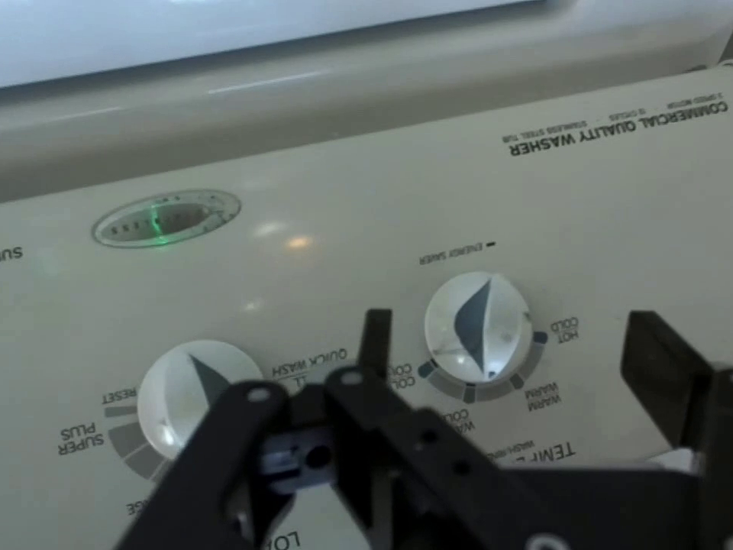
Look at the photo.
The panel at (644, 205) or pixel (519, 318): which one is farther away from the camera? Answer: the panel at (644, 205)
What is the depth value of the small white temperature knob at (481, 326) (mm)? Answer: 182 millimeters
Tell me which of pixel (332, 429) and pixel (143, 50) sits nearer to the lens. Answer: pixel (332, 429)
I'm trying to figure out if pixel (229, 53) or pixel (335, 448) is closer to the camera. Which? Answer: pixel (335, 448)
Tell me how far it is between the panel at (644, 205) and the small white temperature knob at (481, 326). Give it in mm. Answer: 92 millimeters
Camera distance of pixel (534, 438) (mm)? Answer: 200 millimeters
